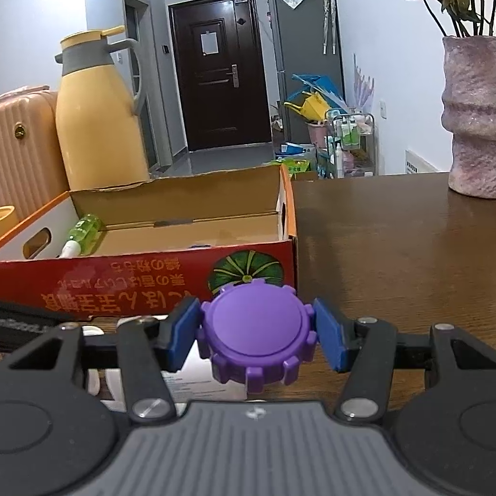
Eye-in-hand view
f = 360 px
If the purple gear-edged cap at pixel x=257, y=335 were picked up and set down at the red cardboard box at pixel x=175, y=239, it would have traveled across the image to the left.
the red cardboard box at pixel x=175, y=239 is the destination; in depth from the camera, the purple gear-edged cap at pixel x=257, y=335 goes farther
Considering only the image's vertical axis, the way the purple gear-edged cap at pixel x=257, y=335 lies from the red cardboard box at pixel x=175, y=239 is down.
